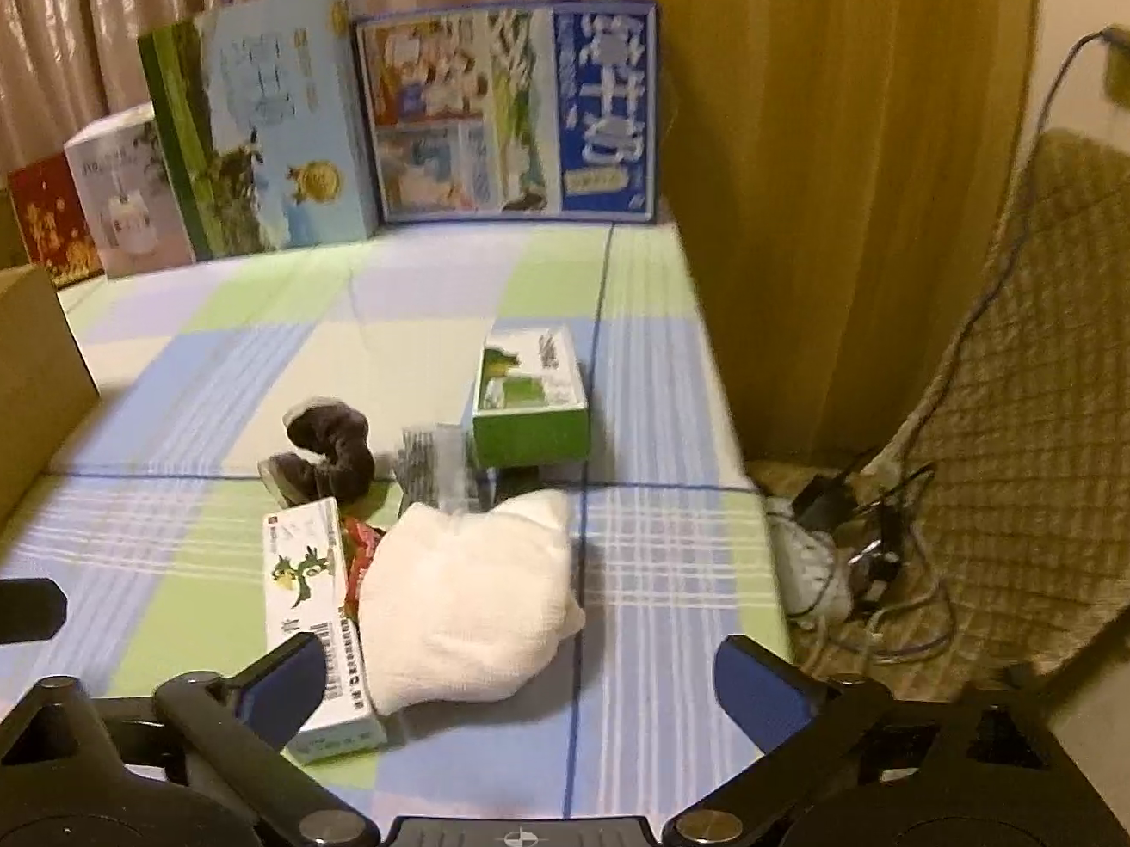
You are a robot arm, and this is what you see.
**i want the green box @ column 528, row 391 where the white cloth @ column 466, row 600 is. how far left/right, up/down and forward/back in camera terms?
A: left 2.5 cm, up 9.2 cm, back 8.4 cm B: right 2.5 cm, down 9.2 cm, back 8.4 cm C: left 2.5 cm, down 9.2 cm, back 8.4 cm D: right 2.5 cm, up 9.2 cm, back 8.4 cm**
C

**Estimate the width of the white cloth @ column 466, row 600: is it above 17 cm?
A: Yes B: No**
B

